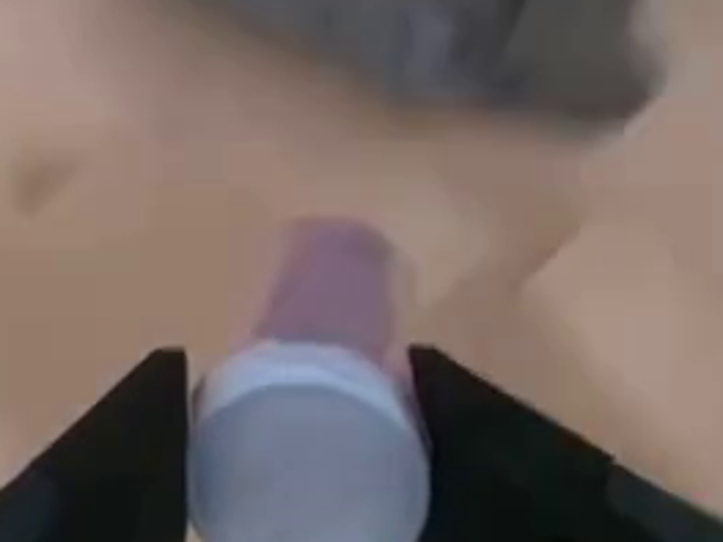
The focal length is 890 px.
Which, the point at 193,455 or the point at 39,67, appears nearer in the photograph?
the point at 193,455

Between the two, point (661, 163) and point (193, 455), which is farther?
point (661, 163)

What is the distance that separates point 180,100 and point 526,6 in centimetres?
10.9

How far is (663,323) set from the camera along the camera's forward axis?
297 mm

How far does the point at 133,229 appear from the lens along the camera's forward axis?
253mm

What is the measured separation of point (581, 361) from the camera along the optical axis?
29.1 centimetres

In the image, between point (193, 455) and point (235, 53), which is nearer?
point (193, 455)

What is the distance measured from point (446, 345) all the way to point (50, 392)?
12.0 cm

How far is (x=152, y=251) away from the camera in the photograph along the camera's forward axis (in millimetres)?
255

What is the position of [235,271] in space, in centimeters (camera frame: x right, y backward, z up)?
(-3.8, -26.2, 0.0)

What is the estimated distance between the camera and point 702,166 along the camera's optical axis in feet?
0.971

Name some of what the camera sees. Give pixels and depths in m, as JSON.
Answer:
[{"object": "white cap", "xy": [303, 466], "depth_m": 0.090}]

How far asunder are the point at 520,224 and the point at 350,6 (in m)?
0.084

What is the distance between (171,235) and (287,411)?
176 mm

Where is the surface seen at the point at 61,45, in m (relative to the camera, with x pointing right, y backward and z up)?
(-0.086, -0.243, 0.065)

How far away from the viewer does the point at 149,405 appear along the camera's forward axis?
0.085m

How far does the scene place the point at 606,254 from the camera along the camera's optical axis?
11.43 inches

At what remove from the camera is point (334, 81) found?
0.264 m
